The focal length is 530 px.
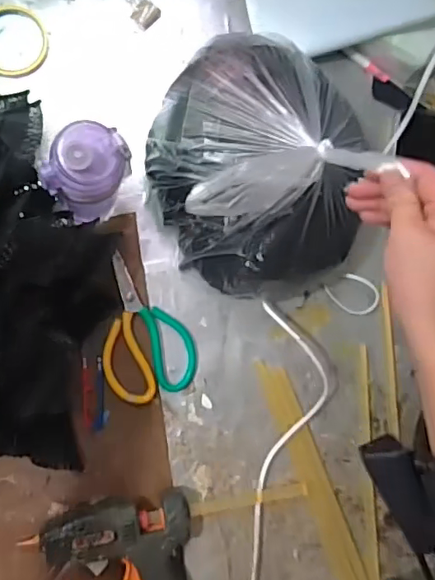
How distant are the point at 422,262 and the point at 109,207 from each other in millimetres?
361

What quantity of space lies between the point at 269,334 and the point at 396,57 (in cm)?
38.4

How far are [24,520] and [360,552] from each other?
0.388 metres

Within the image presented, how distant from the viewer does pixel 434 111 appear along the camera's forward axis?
730 mm

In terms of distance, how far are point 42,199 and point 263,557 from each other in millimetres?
480

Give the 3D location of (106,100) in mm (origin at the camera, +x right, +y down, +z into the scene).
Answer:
(-138, -237, 621)

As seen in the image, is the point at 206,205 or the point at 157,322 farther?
the point at 157,322

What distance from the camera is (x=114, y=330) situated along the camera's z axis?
0.622m

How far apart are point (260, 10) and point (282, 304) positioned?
382 millimetres

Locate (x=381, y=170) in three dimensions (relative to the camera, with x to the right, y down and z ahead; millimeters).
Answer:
(120, -93, 413)

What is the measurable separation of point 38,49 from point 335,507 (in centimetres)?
65.2

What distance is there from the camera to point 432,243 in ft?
1.260

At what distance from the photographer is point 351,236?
1.948 ft

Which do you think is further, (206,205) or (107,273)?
(107,273)

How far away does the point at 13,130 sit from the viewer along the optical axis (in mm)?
583

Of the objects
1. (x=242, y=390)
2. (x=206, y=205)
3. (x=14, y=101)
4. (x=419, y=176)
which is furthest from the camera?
(x=242, y=390)

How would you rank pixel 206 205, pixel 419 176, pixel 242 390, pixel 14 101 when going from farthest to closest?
1. pixel 242 390
2. pixel 14 101
3. pixel 206 205
4. pixel 419 176

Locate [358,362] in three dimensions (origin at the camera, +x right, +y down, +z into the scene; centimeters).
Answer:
(16.4, 8.0, 69.2)

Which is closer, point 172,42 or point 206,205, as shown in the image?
point 206,205

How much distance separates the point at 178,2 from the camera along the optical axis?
2.114ft

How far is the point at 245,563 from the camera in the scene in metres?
0.661

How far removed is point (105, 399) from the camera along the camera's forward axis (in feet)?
2.039

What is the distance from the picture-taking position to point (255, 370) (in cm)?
66.4
